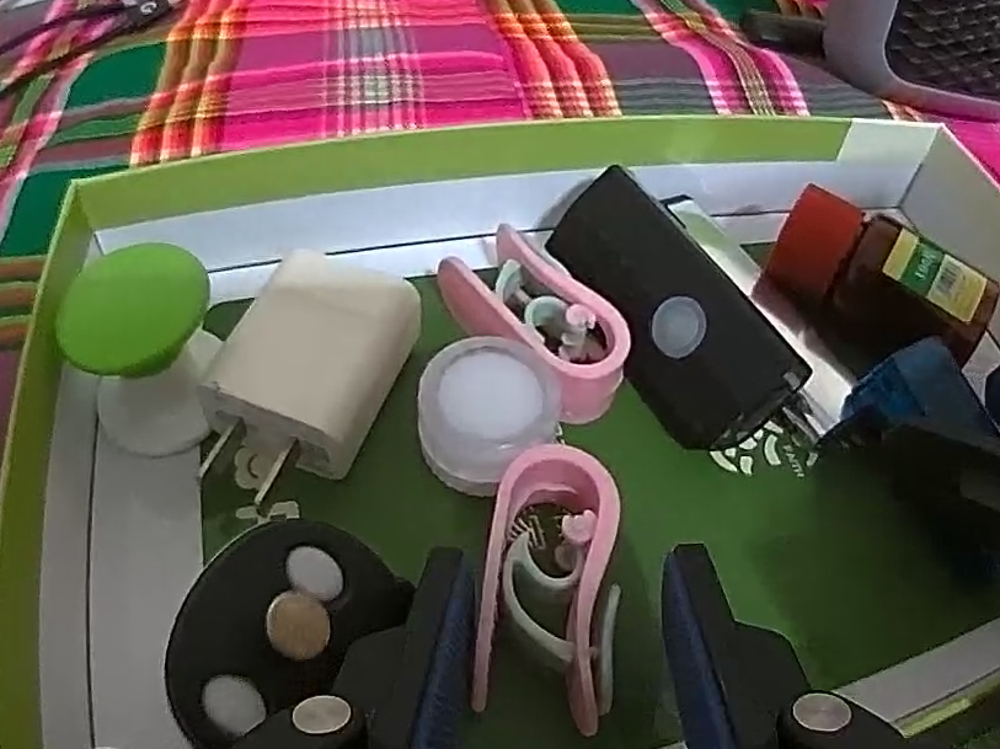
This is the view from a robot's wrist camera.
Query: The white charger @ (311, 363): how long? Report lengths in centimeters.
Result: 5.1 cm.
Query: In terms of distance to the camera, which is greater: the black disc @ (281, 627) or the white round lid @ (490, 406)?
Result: The white round lid.
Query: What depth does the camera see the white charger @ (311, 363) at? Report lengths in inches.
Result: 5.4 in.
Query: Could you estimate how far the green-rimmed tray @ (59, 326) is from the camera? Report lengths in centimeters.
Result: 12.2 cm.
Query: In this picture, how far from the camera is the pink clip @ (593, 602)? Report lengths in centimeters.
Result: 11.8 cm.
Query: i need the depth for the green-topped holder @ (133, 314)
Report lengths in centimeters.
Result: 12.6 cm.
